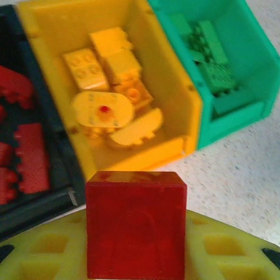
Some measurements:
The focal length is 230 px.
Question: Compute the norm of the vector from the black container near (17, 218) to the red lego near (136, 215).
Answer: ~15.7 cm.

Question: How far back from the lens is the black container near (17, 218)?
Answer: ~18.0 cm.

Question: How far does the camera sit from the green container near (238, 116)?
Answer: ~26.5 cm.

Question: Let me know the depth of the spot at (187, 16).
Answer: ~29.2 cm.

